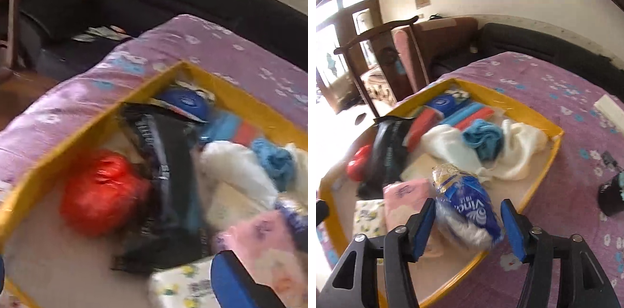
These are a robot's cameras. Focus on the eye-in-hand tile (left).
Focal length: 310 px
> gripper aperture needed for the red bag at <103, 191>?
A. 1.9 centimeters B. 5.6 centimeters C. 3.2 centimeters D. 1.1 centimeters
B
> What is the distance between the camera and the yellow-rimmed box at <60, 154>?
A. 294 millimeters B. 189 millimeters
B
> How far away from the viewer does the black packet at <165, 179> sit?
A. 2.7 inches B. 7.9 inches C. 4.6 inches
B
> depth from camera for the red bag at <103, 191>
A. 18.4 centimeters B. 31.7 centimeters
A
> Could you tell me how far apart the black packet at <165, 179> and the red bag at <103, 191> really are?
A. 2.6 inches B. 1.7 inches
B
